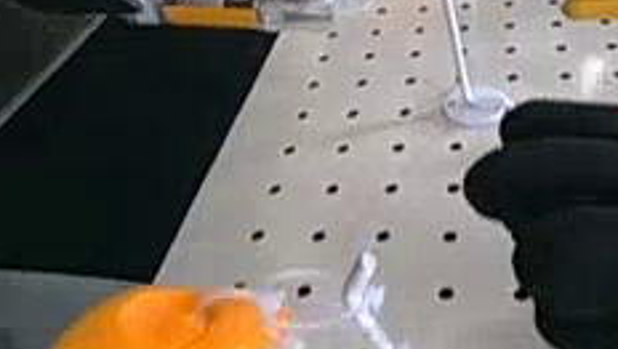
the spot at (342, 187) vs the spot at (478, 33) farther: The spot at (478, 33).
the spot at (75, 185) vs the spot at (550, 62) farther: The spot at (75, 185).
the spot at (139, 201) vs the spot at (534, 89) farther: The spot at (139, 201).
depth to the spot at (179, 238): 28 centimeters.
